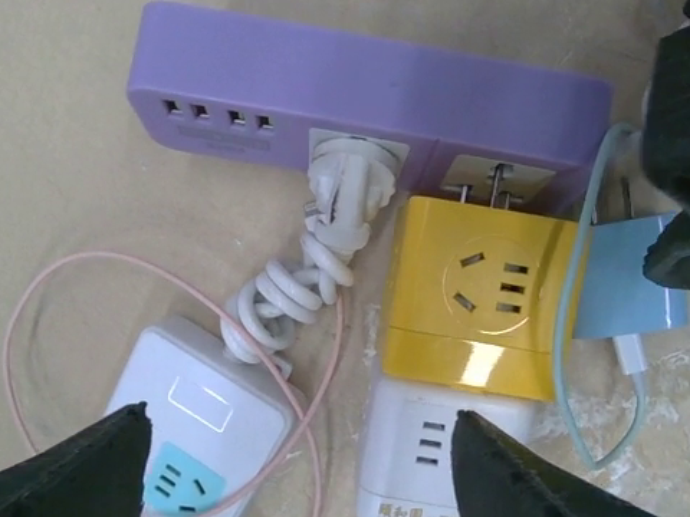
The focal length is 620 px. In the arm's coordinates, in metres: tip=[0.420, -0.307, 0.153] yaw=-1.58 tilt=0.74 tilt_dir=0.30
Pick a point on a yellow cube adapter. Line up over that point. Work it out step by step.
Yellow cube adapter: pixel (470, 292)
Going straight down, the gripper lands at: (371, 353)
Error right in the image ~ 0.036 m
Error up in the image ~ 0.026 m
Image right, in the arm's axes = (cos(yaw), sin(yaw)) = (cos(-1.58), sin(-1.58)) = (-0.009, -1.000)
Image up, in the arm's axes = (-sin(yaw), cos(yaw)) = (1.000, -0.009)
Move = error right * image right + error up * image up = 0.036 * (-0.009, -1.000) + 0.026 * (1.000, -0.009) = (0.026, -0.036) m
New position = tip + move = (0.420, -0.307) + (0.026, -0.036) = (0.446, -0.343) m
Length of the move = sqrt(0.026**2 + (-0.036)**2) = 0.044 m
Lined up before the move (within 0.02 m)? 0.044 >= 0.02, so no
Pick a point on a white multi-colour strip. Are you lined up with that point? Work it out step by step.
White multi-colour strip: pixel (183, 486)
Going straight down, the gripper lands at: (371, 353)
Error right in the image ~ -0.089 m
Error up in the image ~ -0.070 m
Image right, in the arm's axes = (cos(yaw), sin(yaw)) = (cos(-1.58), sin(-1.58)) = (-0.009, -1.000)
Image up, in the arm's axes = (-sin(yaw), cos(yaw)) = (1.000, -0.009)
Move = error right * image right + error up * image up = -0.089 * (-0.009, -1.000) + (-0.070) * (1.000, -0.009) = (-0.069, 0.090) m
New position = tip + move = (0.420, -0.307) + (-0.069, 0.090) = (0.351, -0.217) m
Length of the move = sqrt((-0.069)**2 + 0.090**2) = 0.113 m
Lined up (within 0.02 m)? 0.113 >= 0.02, so no
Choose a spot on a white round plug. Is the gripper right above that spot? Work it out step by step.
White round plug: pixel (348, 198)
Going straight down, the gripper lands at: (371, 353)
Error right in the image ~ -0.005 m
Error up in the image ~ 0.056 m
Image right, in the arm's axes = (cos(yaw), sin(yaw)) = (cos(-1.58), sin(-1.58)) = (-0.009, -1.000)
Image up, in the arm's axes = (-sin(yaw), cos(yaw)) = (1.000, -0.009)
Move = error right * image right + error up * image up = -0.005 * (-0.009, -1.000) + 0.056 * (1.000, -0.009) = (0.056, 0.004) m
New position = tip + move = (0.420, -0.307) + (0.056, 0.004) = (0.476, -0.303) m
Length of the move = sqrt(0.056**2 + 0.004**2) = 0.056 m
Lined up (within 0.02 m)? 0.056 >= 0.02, so no
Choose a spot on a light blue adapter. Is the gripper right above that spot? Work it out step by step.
Light blue adapter: pixel (620, 276)
Going straight down, the gripper lands at: (371, 353)
Error right in the image ~ 0.087 m
Error up in the image ~ 0.030 m
Image right, in the arm's axes = (cos(yaw), sin(yaw)) = (cos(-1.58), sin(-1.58)) = (-0.009, -1.000)
Image up, in the arm's axes = (-sin(yaw), cos(yaw)) = (1.000, -0.009)
Move = error right * image right + error up * image up = 0.087 * (-0.009, -1.000) + 0.030 * (1.000, -0.009) = (0.029, -0.087) m
New position = tip + move = (0.420, -0.307) + (0.029, -0.087) = (0.449, -0.394) m
Length of the move = sqrt(0.029**2 + (-0.087)**2) = 0.092 m
Lined up (within 0.02 m)? 0.092 >= 0.02, so no
